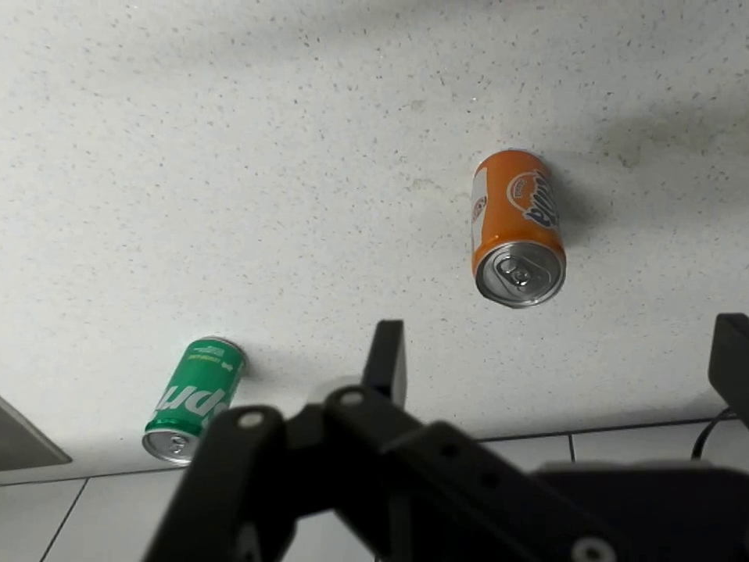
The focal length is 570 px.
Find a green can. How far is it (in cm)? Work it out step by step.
Position in the image: (204, 381)
Edge pixels: (164, 459), (226, 340)
Apparent size = √((226 − 164)² + (459 − 340)²) = 134 px
Physical size ≈ 11.1 cm
Distance from the camera = focal length × physical size / apparent size = 570 × 11.1 / 134 = 47.2 cm
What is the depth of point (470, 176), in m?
0.406
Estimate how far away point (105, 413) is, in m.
0.617
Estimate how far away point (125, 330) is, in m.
0.530
